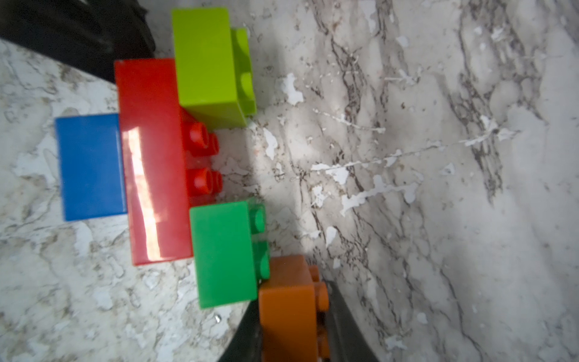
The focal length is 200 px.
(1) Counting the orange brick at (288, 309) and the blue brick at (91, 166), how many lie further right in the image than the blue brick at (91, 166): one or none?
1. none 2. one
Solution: 2
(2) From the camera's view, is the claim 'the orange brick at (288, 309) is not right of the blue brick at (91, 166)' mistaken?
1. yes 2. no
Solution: 1
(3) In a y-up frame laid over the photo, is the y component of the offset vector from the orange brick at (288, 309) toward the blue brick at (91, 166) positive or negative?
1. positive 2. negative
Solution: 1
